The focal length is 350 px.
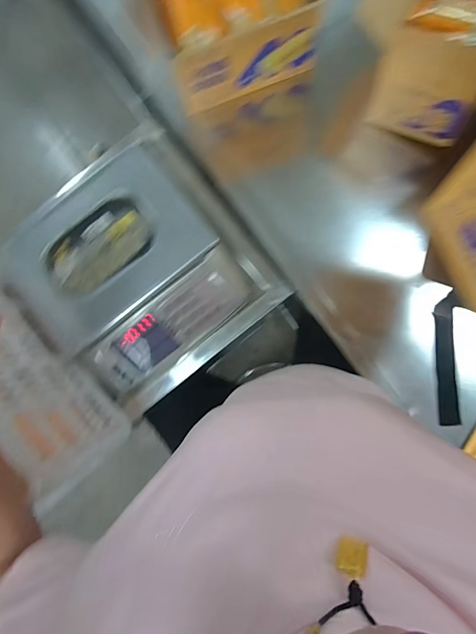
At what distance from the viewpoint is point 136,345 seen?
618 millimetres

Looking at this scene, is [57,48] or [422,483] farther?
[57,48]

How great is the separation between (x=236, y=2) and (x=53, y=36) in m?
0.989

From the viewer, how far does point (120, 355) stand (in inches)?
24.17

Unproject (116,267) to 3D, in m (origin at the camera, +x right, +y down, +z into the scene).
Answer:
(-0.201, -0.081, 0.585)

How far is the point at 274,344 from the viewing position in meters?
1.207

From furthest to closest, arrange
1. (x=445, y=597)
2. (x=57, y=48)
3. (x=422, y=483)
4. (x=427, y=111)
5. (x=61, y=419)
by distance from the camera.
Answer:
(x=57, y=48), (x=427, y=111), (x=61, y=419), (x=422, y=483), (x=445, y=597)

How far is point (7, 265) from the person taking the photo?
59.0 centimetres

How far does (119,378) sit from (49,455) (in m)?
0.223

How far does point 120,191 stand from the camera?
595mm

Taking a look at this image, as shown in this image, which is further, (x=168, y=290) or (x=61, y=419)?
(x=168, y=290)

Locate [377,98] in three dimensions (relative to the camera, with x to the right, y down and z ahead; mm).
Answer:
(212, -332, 551)

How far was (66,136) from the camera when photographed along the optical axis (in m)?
1.277

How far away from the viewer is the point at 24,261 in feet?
1.905

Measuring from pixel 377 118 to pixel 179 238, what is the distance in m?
0.373

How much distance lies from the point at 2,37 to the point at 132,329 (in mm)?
1251

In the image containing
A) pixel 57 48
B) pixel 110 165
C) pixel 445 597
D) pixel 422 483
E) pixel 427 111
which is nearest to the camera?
pixel 445 597

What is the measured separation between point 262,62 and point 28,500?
0.663m

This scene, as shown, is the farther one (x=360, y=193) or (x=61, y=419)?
(x=360, y=193)

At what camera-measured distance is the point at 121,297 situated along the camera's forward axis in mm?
591

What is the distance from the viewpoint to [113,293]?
23.15 inches

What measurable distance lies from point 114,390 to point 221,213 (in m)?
0.373

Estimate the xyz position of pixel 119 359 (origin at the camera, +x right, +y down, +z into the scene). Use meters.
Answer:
(-0.207, 0.074, 0.615)
